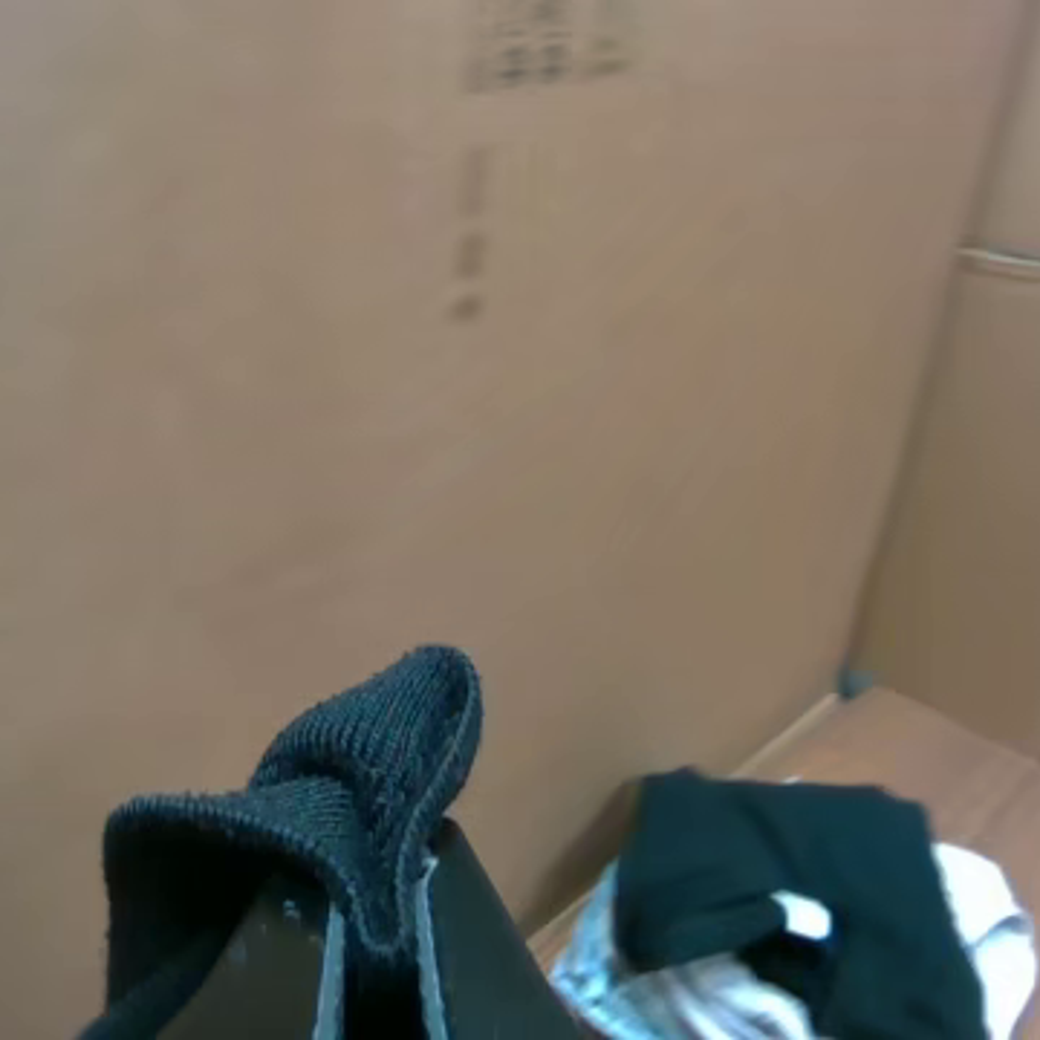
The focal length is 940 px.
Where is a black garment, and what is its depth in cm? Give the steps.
Position in the image: (738, 842)
Edges: (615, 891), (951, 922)
Size in the image = sqrt((951 - 615)^2 + (922 - 891)^2) = 337 px
Physical size ≈ 22.2 cm
Distance from the camera = focal length * physical size / size in the image = 940 * 22.2 / 337 = 61.9 cm
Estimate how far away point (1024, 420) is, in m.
0.824
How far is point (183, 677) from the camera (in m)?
0.398
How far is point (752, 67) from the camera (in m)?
0.504
